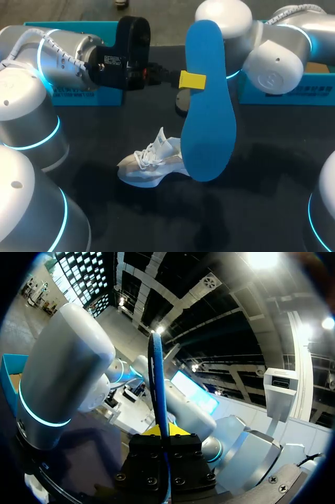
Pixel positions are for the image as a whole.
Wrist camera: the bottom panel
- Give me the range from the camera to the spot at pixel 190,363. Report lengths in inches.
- About 319.7 inches from the camera.
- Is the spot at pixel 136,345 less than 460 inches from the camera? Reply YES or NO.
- YES
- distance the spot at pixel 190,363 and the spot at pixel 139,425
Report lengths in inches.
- It comes to 247.1 inches.
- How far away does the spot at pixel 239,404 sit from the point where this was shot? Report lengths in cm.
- I'd say 240.4 centimetres.
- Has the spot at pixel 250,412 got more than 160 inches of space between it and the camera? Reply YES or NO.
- NO
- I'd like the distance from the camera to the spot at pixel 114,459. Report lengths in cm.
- About 50.1 centimetres from the camera.
